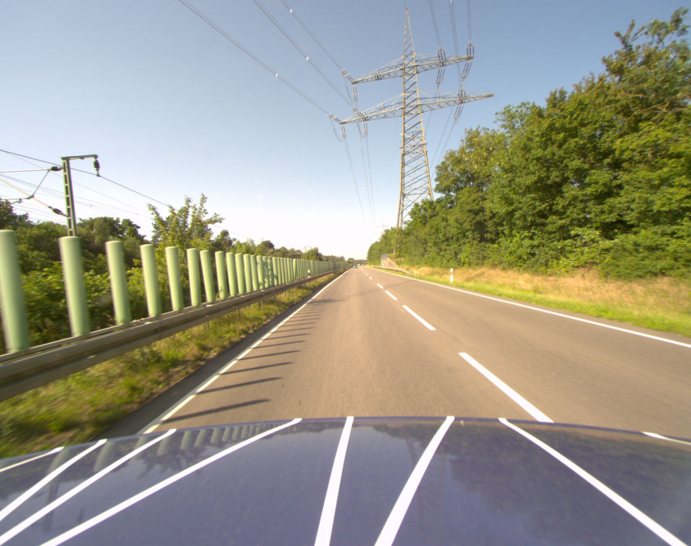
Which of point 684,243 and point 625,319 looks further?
point 684,243

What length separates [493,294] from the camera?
13.9 meters

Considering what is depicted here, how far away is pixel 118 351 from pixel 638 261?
1533 cm

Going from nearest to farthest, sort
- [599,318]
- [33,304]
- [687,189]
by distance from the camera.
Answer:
[33,304]
[599,318]
[687,189]

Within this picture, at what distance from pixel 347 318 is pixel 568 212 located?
1204cm

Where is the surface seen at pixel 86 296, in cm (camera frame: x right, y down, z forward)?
(-574, 51, 669)

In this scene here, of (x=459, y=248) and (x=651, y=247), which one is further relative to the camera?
(x=459, y=248)

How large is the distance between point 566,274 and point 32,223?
173 feet

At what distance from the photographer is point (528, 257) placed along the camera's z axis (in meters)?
17.0

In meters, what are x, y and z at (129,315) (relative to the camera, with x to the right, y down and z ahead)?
(-5.11, 1.01, 7.13)

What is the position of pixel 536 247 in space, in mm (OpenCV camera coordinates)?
(10611, -1420, 16225)

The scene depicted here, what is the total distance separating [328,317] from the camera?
9665 mm

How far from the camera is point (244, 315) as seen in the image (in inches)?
381

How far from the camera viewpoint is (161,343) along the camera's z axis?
4638 mm

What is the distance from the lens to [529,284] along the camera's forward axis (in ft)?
50.8

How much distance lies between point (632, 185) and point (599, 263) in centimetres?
322

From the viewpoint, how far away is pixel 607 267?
38.9 ft

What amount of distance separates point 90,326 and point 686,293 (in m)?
15.7

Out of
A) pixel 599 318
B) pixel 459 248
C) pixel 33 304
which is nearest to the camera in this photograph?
pixel 33 304

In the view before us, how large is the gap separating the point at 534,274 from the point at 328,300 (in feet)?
37.7

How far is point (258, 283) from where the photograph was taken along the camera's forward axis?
10505 millimetres

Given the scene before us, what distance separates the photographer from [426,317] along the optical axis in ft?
29.9

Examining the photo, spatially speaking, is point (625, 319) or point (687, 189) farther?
point (687, 189)
